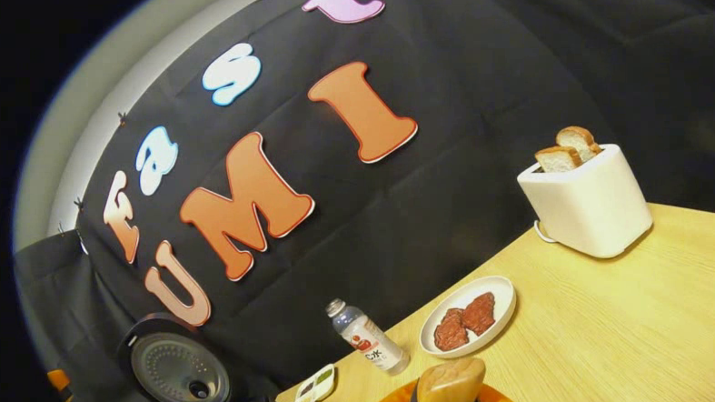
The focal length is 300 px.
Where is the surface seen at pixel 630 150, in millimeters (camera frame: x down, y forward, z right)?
(-207, 522, 707)

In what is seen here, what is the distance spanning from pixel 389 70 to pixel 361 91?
96 millimetres

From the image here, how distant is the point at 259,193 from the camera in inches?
29.70

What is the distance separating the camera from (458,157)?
0.678 metres

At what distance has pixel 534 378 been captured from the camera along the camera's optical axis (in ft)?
0.715

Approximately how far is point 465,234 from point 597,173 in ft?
1.421

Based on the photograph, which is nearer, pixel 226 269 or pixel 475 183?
pixel 475 183

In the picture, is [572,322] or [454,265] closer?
[572,322]

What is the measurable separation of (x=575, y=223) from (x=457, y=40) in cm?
63.5

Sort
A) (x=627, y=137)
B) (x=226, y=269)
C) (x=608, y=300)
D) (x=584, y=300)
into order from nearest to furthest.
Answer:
(x=608, y=300), (x=584, y=300), (x=627, y=137), (x=226, y=269)

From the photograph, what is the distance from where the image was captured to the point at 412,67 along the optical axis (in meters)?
0.685

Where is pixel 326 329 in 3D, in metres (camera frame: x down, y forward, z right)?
(0.404, 0.757, -0.107)

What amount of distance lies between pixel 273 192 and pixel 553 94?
79.9cm

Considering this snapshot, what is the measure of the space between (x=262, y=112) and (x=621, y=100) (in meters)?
0.942

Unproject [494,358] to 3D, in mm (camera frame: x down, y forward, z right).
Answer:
(237, 301, 173)

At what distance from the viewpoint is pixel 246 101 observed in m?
0.758

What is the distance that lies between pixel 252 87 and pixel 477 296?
0.845m

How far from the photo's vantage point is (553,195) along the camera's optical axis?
0.356 metres

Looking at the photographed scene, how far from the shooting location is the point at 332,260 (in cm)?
74.1

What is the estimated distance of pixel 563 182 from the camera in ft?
1.028

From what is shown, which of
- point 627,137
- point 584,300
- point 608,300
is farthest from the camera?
point 627,137

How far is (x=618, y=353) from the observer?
0.525 feet

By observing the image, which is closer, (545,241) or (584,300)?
(584,300)
